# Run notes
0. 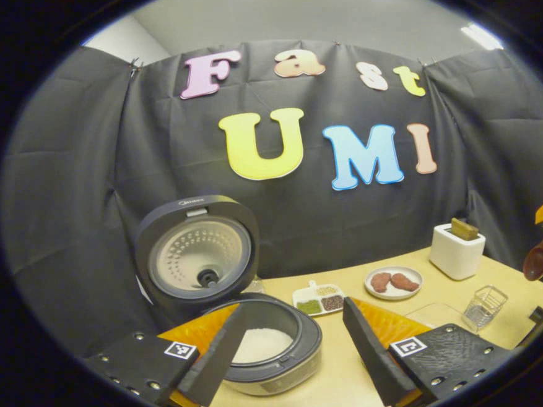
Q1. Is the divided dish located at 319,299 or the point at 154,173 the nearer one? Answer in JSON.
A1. {"estimate": "divided dish located at 319,299"}

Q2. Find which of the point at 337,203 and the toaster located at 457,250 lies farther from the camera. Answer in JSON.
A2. {"estimate": "point at 337,203"}

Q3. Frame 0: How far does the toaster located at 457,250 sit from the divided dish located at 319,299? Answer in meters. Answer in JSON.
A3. {"estimate_m": 0.539}

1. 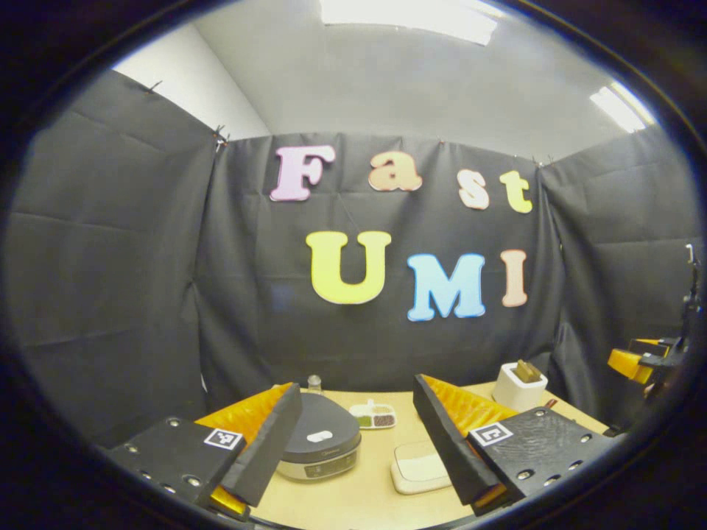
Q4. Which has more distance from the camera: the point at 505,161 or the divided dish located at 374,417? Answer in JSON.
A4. {"estimate": "point at 505,161"}

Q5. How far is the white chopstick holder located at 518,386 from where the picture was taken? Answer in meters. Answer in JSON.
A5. {"estimate_m": 0.565}

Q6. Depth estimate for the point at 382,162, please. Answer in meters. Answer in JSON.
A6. {"estimate_m": 1.110}

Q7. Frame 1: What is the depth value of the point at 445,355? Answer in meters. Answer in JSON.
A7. {"estimate_m": 0.975}

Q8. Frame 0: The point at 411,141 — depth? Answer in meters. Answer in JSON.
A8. {"estimate_m": 0.799}

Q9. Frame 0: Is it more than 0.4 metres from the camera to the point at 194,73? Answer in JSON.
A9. {"estimate": true}

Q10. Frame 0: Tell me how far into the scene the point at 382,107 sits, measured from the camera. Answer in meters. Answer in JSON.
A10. {"estimate_m": 0.790}

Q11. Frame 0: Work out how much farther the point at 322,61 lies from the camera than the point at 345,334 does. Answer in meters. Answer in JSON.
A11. {"estimate_m": 0.379}

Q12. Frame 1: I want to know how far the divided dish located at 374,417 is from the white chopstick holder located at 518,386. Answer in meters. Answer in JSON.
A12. {"estimate_m": 0.549}

